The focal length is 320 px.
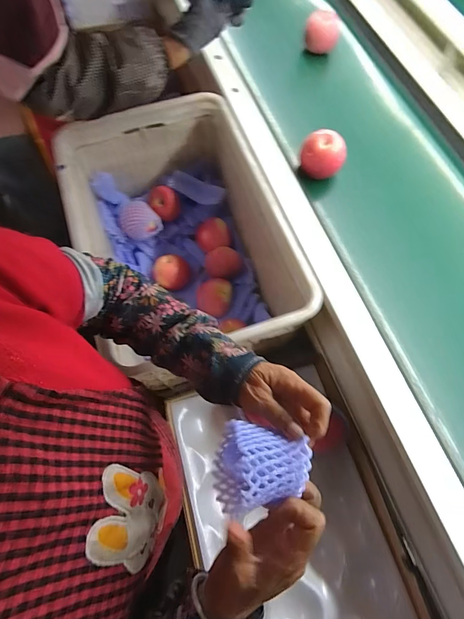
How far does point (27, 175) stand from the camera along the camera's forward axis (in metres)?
0.74

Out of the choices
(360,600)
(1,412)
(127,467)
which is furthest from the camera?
(360,600)

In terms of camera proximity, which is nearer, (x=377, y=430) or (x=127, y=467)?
(x=127, y=467)

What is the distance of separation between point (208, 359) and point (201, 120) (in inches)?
23.35

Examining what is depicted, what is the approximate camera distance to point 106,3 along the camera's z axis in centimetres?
93.4

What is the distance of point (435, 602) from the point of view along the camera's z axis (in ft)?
1.64

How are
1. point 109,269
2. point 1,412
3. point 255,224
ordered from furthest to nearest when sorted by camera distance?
point 255,224, point 109,269, point 1,412

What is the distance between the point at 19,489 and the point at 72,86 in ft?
1.77

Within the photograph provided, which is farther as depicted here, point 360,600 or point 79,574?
point 360,600

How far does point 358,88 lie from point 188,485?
37.10 inches

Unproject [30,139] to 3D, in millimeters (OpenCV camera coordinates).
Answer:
(-420, -353, 669)

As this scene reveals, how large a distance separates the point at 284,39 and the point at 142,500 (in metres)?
1.00

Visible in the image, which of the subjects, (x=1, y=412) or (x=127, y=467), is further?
(x=127, y=467)

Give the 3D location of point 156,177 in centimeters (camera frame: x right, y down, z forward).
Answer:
(-18.1, -31.9, 77.5)

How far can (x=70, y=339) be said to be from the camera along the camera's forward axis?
0.30m

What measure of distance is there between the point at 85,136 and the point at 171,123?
0.587 ft

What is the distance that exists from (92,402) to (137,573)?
157 mm

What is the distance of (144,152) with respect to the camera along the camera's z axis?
0.74 meters

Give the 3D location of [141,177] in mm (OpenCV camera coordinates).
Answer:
(-220, -320, 778)

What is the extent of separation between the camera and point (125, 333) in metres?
0.38

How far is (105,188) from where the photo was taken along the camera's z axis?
743mm

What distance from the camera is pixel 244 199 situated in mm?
700

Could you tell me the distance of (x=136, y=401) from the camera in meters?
0.33
